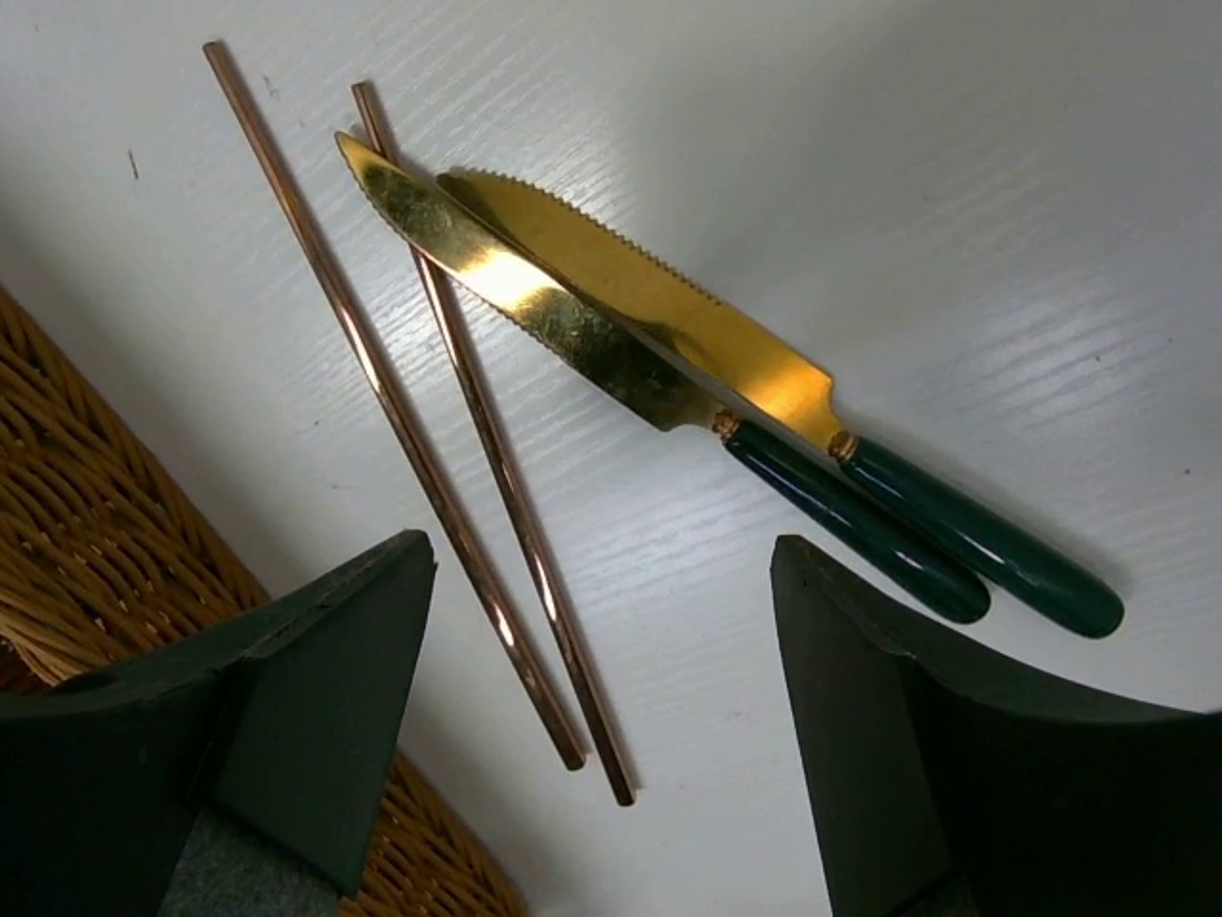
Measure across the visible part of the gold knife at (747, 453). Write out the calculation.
Physical span: about 19.0 cm
Edge pixels: (349, 165), (976, 618)
Span in pixels = sqrt((976 - 349)^2 + (618 - 165)^2) = 774 px
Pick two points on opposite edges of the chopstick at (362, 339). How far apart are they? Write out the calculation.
Physical span: about 22.9 cm
Edge pixels: (212, 43), (579, 767)
Span in pixels = sqrt((579 - 212)^2 + (767 - 43)^2) = 812 px
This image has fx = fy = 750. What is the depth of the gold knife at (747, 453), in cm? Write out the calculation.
Distance = focal length * physical span / span in pixels = 750 * 19.0 / 774 = 18.4 cm
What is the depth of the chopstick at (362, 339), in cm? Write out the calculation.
Distance = focal length * physical span / span in pixels = 750 * 22.9 / 812 = 21.2 cm
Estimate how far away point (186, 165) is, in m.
0.186
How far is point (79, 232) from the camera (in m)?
0.200
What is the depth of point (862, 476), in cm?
18.1
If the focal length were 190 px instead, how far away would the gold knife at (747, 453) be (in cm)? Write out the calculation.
Distance = focal length * physical span / span in pixels = 190 * 19.0 / 774 = 4.7 cm
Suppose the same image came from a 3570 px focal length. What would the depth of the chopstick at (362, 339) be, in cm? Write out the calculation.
Distance = focal length * physical span / span in pixels = 3570 * 22.9 / 812 = 100.7 cm
